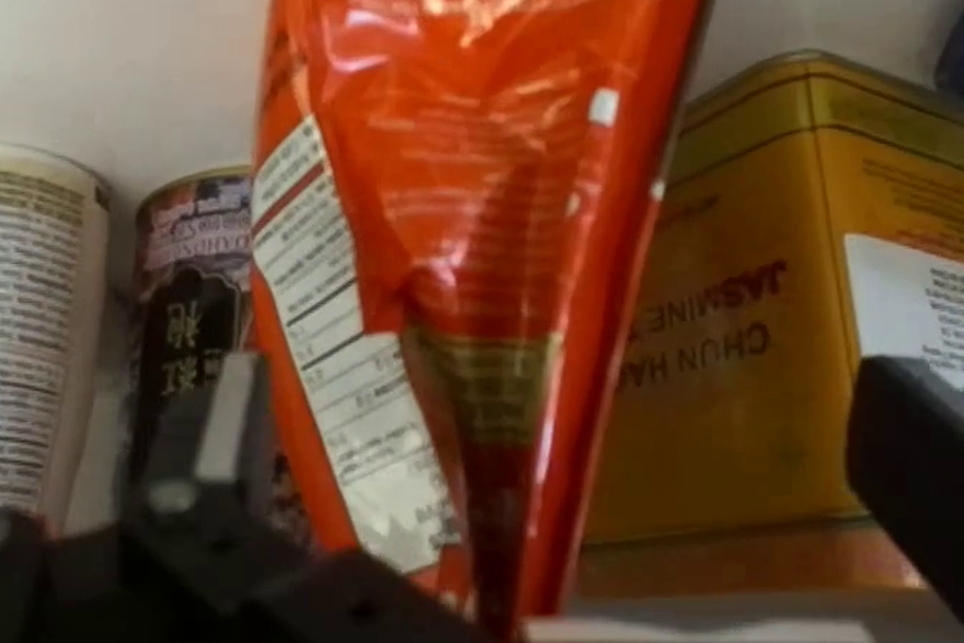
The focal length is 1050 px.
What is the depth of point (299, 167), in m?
0.166
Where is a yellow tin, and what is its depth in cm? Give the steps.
Position in the image: (772, 376)
Endpoints: (756, 67), (847, 519)
Apparent span = √((847 - 756)² + (519 - 67)²) = 461 px
Real span ≈ 9.5 cm
Distance = focal length × real span / apparent span = 1050 × 9.5 / 461 = 21.6 cm
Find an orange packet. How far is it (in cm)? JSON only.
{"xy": [491, 76], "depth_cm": 15.4}
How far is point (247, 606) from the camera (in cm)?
9.6
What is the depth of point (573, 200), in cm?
14.9
